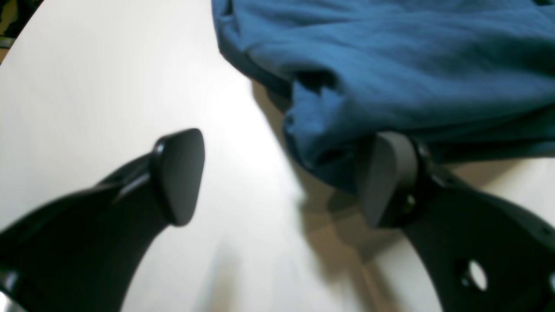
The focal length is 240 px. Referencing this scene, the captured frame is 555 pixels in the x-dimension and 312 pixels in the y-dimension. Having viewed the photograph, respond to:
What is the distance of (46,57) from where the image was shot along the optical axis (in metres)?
0.253

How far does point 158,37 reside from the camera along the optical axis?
0.241m

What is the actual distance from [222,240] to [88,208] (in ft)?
0.355

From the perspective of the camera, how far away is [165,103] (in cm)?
20.6

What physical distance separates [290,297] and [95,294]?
4.12 inches

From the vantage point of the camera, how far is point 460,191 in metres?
0.059

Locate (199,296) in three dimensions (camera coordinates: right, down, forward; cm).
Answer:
(-5.0, 8.4, 14.2)

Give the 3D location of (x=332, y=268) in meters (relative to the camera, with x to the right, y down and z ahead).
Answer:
(0.030, 0.065, 0.139)

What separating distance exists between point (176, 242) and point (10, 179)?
17.0 cm

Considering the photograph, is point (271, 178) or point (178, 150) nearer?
point (178, 150)

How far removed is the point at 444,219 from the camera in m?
0.064

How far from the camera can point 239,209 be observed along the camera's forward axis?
16.0cm

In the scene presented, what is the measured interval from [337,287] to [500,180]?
11.8 cm

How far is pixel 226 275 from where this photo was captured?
0.145 metres

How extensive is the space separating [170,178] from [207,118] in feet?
0.419

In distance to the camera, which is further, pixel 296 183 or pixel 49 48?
pixel 49 48

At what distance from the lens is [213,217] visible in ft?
0.526

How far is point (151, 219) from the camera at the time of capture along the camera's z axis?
72 millimetres

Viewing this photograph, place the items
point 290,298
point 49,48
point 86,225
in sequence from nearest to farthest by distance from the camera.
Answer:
point 86,225, point 290,298, point 49,48

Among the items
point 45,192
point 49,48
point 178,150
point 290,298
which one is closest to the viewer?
point 178,150

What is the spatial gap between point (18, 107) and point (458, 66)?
1.210 ft

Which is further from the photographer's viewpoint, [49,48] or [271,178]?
[49,48]

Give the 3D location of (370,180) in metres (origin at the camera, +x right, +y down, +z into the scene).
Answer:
(0.032, 0.008, 0.085)
